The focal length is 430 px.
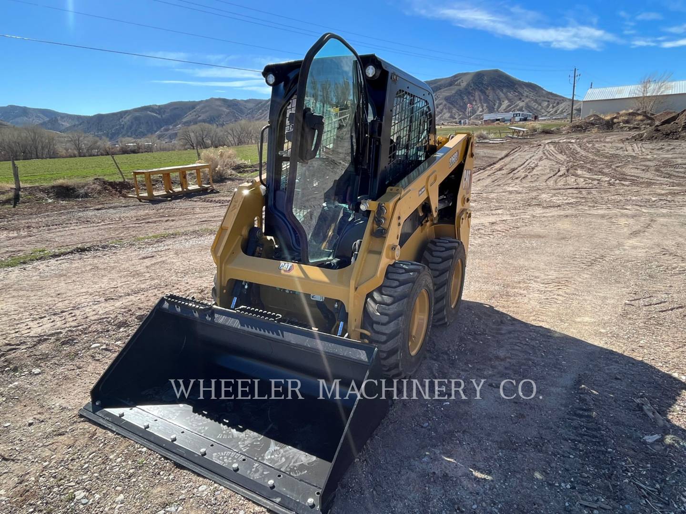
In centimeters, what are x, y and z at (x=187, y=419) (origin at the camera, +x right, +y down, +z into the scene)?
(-110, 115, 302)

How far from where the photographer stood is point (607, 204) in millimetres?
11383

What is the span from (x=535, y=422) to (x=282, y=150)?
9.93 feet

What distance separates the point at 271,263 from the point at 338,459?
173 centimetres

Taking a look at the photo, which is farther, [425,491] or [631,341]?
[631,341]

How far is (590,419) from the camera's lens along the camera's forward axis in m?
3.23

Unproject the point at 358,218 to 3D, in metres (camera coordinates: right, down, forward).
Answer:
(0.14, -0.34, 3.70)

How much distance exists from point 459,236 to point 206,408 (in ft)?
11.2

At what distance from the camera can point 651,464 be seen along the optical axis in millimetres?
2752

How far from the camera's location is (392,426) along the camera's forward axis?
3.17 metres

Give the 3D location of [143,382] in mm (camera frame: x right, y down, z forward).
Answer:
(-1572, 988, 3348)

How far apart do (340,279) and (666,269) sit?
588 centimetres

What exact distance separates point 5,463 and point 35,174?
23629 mm

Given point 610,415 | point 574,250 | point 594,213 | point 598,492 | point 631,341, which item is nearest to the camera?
point 598,492

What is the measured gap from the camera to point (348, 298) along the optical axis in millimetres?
3127

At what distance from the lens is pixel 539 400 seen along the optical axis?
3508 millimetres

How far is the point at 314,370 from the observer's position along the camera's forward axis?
10.1 ft

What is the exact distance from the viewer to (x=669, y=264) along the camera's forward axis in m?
6.62

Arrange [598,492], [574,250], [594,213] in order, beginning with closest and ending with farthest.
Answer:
[598,492]
[574,250]
[594,213]

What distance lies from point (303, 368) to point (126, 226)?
856 cm

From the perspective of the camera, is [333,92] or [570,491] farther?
[333,92]

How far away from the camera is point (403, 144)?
4.21 metres

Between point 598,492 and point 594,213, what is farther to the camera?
point 594,213
